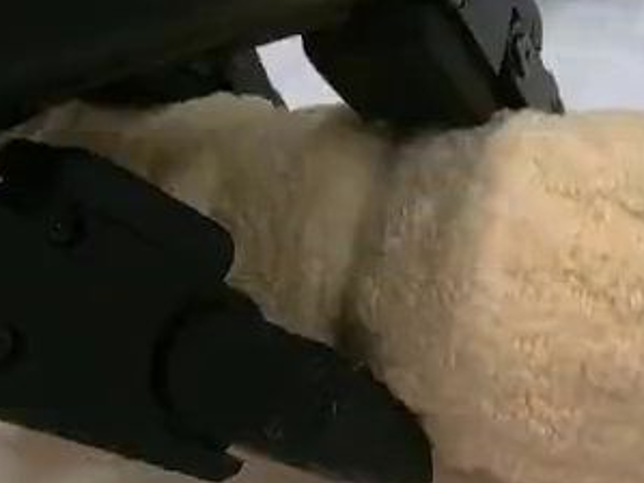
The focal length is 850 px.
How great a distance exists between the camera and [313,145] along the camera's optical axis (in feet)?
0.430

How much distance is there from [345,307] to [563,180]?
0.036 metres

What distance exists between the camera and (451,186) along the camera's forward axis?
0.390ft

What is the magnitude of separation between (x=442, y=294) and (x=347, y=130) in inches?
1.28

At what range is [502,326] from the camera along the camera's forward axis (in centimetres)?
11.2

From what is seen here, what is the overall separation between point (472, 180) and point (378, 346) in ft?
0.089

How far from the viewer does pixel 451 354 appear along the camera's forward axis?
0.376 feet

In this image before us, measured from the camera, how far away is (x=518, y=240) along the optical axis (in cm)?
11.2

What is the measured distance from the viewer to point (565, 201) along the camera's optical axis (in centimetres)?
11.3

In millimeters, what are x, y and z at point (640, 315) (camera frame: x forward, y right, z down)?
(107, 41, 10)

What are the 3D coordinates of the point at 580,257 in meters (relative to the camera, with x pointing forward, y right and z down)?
(0.110, 0.034, 0.002)

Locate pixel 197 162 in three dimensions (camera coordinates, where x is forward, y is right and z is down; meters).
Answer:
(0.134, -0.019, -0.012)

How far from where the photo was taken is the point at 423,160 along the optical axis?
0.405 ft

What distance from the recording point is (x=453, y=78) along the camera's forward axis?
11.8 centimetres

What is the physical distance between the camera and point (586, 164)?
0.113 m
